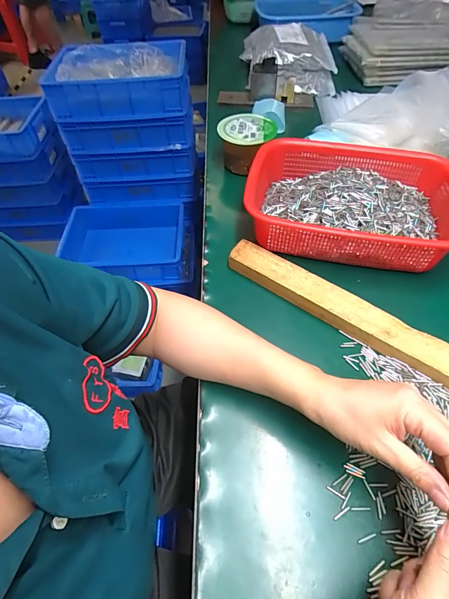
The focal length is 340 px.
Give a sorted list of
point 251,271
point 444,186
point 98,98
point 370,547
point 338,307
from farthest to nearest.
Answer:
point 98,98
point 444,186
point 251,271
point 338,307
point 370,547

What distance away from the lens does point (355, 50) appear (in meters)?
0.85

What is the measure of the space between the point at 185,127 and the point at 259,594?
111.1 centimetres

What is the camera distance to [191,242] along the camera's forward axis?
1.33 meters

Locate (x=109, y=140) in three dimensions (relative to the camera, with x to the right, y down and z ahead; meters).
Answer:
(-0.362, -0.502, 1.080)

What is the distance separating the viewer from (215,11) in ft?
4.00

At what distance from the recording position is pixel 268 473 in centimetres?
31.9

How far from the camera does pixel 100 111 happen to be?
1.01m

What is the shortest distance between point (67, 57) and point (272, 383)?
1.24 m

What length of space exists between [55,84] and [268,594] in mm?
1180

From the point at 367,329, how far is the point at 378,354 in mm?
32

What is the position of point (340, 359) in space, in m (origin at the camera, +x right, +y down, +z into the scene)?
(0.134, 0.070, 0.395)

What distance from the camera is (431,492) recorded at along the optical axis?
236mm

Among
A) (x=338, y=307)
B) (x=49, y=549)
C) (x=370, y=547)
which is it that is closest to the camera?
(x=49, y=549)

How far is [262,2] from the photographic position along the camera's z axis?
1008mm

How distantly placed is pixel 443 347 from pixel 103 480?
35.6cm

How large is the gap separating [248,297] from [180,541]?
17.73 inches

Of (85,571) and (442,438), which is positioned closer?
(85,571)

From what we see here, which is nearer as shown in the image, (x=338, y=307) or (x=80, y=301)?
(x=80, y=301)

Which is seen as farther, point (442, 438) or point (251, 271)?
point (251, 271)

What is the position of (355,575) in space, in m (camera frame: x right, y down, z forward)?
(0.105, 0.220, 0.274)

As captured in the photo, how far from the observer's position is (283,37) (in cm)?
80.2

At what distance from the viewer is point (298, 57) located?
776mm
